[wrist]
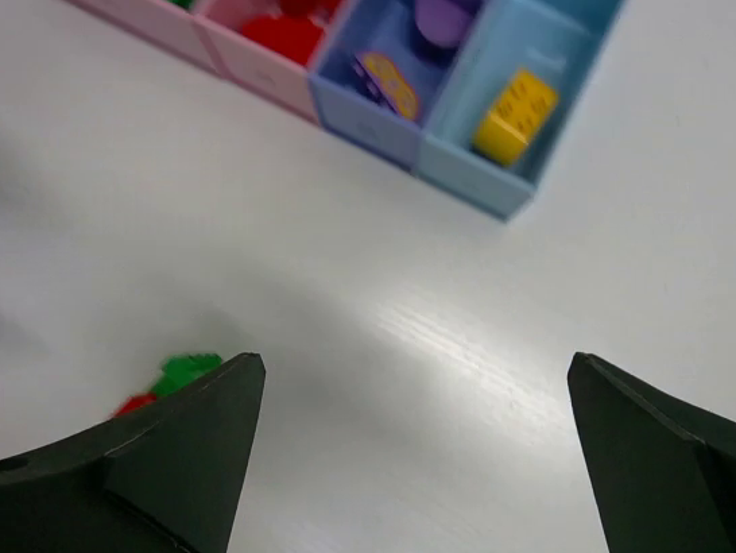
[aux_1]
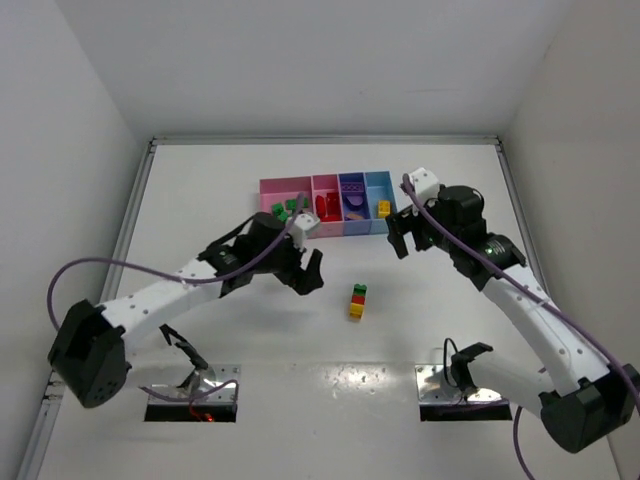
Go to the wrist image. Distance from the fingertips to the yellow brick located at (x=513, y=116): 0.241 m.
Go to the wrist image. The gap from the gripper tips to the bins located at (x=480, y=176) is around 0.193 m.
